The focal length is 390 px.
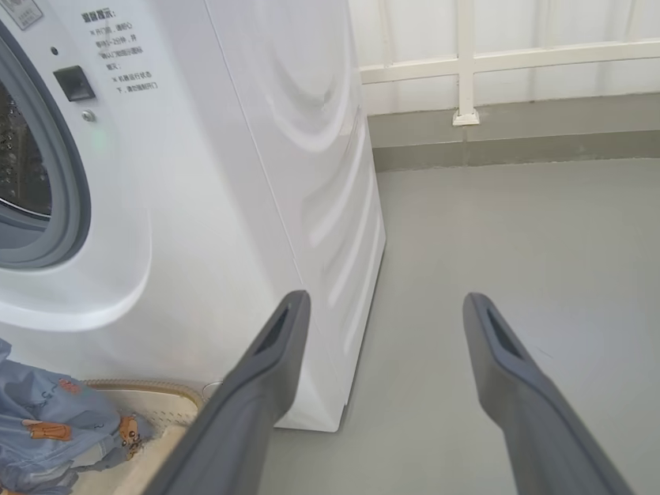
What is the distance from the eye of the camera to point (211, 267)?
346 millimetres

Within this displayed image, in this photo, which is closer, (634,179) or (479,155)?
(634,179)

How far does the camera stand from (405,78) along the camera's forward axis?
104.3cm

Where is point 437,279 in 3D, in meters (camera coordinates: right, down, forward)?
(0.197, 0.059, 0.704)

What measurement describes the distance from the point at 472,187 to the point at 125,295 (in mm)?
776

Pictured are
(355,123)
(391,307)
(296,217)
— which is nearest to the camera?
(296,217)

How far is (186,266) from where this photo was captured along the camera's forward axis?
352 mm

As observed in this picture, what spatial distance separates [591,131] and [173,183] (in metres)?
0.968

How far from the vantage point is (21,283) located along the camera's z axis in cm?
46.9

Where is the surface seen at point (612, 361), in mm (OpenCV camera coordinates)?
(383, 156, 492)

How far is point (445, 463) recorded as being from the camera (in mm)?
453

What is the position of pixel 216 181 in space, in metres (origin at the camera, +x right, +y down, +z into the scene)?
(-0.079, -0.047, 0.286)

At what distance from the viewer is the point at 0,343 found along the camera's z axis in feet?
1.212

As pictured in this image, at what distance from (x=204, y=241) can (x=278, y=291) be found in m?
0.076

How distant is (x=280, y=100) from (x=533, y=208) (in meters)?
0.664

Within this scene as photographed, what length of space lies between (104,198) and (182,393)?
0.244 m

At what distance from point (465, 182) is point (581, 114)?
1.218 ft

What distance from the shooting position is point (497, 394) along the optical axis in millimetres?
85

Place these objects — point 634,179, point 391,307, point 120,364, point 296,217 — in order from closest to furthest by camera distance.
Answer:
point 296,217, point 120,364, point 391,307, point 634,179

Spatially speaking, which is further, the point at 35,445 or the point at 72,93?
the point at 35,445

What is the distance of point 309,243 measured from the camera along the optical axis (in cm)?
42.1

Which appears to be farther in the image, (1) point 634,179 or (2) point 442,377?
(1) point 634,179

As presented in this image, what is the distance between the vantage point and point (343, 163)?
527 millimetres
